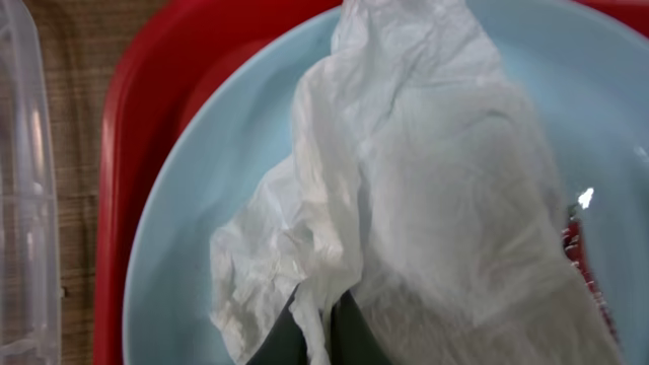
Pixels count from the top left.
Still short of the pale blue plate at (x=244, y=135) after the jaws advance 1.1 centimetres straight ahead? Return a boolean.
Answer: True
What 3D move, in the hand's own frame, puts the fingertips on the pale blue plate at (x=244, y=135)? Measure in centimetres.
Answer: The fingertips will meet the pale blue plate at (x=244, y=135) after a gripper-frame move of 2.3 centimetres to the left, 4.3 centimetres up and 2.1 centimetres forward.
